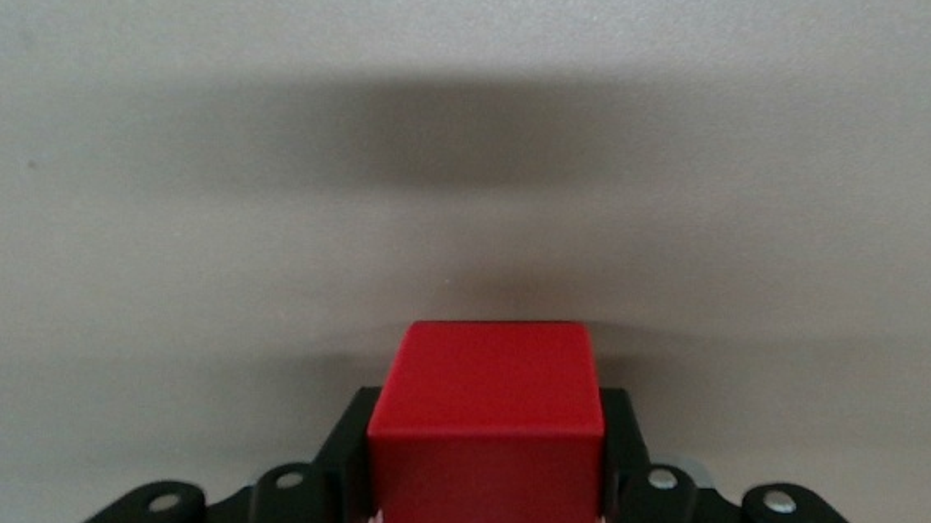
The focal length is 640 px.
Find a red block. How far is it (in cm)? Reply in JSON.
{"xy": [487, 416], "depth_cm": 13.5}
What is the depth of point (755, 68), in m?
0.161
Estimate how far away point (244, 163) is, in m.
0.165
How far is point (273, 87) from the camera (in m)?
0.160
